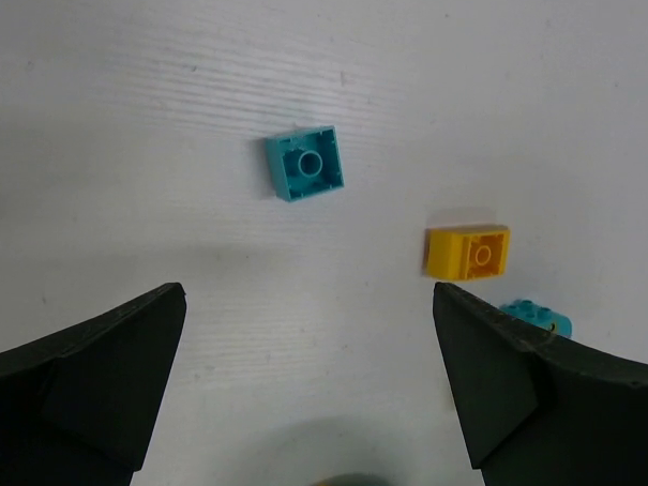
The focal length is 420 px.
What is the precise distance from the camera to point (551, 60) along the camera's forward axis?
287mm

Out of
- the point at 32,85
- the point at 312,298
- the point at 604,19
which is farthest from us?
the point at 604,19

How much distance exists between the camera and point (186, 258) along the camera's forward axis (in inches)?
8.45

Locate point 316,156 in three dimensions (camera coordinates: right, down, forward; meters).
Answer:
(-0.004, -0.042, 0.207)

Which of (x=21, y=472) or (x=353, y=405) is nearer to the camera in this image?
(x=21, y=472)

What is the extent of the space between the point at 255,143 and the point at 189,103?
3.7cm

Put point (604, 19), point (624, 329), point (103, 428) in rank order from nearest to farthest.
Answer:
point (103, 428), point (604, 19), point (624, 329)

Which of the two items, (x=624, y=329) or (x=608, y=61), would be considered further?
(x=624, y=329)

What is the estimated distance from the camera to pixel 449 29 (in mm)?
248

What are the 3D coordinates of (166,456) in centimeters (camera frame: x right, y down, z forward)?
(-9.0, 12.2, 23.6)

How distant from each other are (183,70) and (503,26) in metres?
0.20

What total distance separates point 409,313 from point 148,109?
202 millimetres

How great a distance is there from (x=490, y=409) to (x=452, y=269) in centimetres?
17.6

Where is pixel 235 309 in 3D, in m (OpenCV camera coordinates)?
(-0.049, 0.037, 0.233)

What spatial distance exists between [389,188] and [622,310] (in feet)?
1.01

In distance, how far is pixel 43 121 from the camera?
0.17 meters

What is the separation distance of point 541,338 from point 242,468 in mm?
231

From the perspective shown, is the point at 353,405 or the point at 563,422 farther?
the point at 353,405

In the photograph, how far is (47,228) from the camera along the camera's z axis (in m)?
0.18

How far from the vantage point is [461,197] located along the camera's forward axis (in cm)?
28.2

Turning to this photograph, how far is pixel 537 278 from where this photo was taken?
33.7 centimetres

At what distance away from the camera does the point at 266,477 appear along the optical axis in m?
0.27

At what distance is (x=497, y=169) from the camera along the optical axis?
11.44 inches
